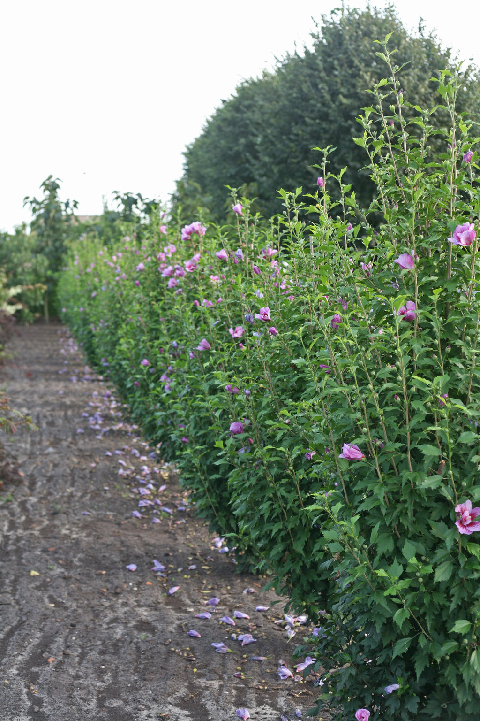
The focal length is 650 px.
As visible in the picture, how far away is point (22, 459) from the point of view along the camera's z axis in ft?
23.7

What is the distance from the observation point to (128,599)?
13.9ft

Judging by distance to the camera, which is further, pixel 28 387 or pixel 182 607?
pixel 28 387

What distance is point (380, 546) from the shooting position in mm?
1923

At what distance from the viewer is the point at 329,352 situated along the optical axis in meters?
2.16

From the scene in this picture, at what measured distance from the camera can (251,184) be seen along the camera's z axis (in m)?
16.4

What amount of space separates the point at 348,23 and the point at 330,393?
16.1 metres

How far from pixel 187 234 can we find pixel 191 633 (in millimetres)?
2597

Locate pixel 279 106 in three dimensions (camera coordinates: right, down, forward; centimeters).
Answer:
(98, -632, 1612)

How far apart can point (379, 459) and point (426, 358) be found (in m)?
0.33

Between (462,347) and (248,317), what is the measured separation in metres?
1.28

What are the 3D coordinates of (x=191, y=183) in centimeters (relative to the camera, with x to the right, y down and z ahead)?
(-131, -478, 1747)

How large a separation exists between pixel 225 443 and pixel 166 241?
2.91 metres

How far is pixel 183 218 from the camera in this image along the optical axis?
1142 cm

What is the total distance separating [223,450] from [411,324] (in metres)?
1.40

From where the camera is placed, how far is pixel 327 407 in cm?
230

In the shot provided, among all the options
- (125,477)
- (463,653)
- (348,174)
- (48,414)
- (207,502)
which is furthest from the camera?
(348,174)

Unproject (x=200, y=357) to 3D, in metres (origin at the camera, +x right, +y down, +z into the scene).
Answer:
(-0.24, -0.02, 3.99)

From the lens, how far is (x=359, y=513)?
204 cm

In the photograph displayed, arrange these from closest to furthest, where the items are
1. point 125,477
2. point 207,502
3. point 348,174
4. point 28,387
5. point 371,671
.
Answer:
1. point 371,671
2. point 207,502
3. point 125,477
4. point 28,387
5. point 348,174

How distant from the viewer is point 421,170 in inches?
81.6

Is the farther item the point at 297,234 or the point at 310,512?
the point at 297,234
